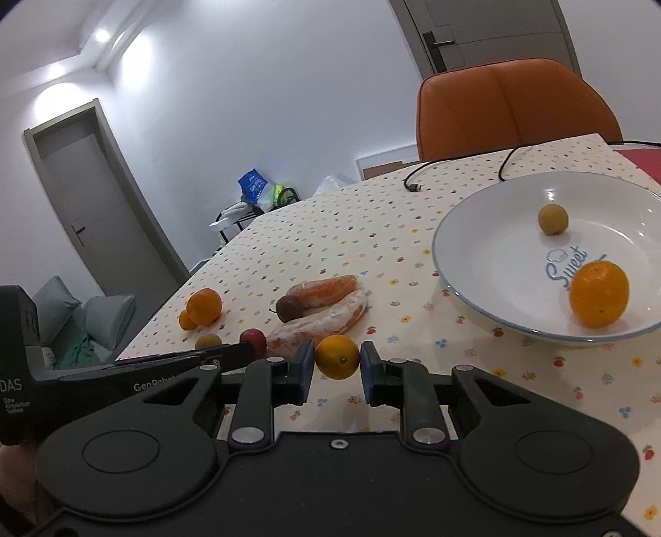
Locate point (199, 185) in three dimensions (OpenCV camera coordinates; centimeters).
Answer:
(-112.8, -70.1, 222.8)

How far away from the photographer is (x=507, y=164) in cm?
37.9

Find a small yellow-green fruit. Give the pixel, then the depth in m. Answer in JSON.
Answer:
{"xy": [553, 219], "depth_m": 0.205}

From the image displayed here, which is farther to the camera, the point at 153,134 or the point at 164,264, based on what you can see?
the point at 164,264

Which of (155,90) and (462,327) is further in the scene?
(155,90)

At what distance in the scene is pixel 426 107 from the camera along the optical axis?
0.524m

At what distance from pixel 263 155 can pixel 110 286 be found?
1.667 m

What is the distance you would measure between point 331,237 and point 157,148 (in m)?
2.518

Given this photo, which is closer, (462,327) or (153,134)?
(462,327)

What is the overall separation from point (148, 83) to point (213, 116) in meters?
0.773

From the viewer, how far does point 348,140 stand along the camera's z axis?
168.0 cm

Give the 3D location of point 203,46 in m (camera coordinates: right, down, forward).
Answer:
(-0.913, -1.517, 1.506)

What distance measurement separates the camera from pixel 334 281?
26.9 cm

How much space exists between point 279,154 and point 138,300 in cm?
175.4

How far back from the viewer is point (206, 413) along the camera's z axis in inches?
2.76

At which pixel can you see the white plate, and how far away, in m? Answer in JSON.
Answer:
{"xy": [455, 231], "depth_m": 0.231}

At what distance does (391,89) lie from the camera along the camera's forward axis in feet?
4.684

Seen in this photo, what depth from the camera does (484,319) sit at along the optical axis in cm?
18.8

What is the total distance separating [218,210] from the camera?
2318mm
